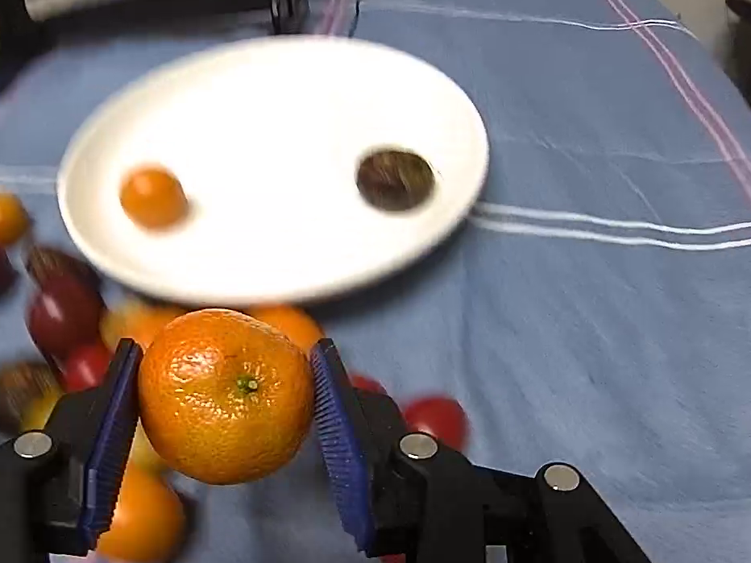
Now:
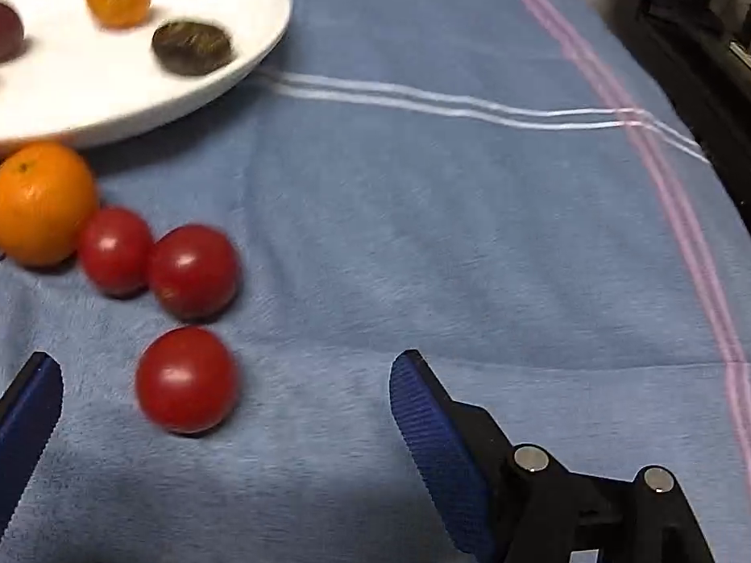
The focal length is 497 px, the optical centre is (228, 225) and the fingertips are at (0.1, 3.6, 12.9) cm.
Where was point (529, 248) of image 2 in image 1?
[693, 385]
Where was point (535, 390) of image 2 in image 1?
[682, 520]
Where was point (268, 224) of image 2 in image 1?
[484, 379]
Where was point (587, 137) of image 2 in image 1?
[743, 255]
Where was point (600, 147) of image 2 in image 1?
out of view
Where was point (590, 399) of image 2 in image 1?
[724, 526]
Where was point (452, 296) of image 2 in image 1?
[630, 441]
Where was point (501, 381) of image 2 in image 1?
[659, 516]
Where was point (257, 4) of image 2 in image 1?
[451, 128]
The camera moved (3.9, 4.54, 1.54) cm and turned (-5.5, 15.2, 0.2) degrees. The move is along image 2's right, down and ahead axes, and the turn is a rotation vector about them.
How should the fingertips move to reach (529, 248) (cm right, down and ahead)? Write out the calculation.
In image 1: (693, 385)
Lens distortion: too large to triangulate
Depth by eye ≈ 18.0 cm
Right of the camera ≈ 12.6 cm
Down from the camera ≈ 0.9 cm
Offset = (right, down, depth) − fingertips = (12.6, 0.9, 18.0) − (0.1, 3.6, 12.9) = (12.5, -2.7, 5.1) cm
Is that point where the fingertips would close? no
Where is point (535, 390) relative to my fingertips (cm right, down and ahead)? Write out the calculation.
In image 1: (682, 520)
Lens distortion: too large to triangulate
Depth by eye ≈ 13.5 cm
Right of the camera ≈ 10.2 cm
Down from the camera ≈ 5.4 cm
Offset = (right, down, depth) − fingertips = (10.2, 5.4, 13.5) − (0.1, 3.6, 12.9) = (10.1, 1.8, 0.6) cm
Is that point where the fingertips would close? no
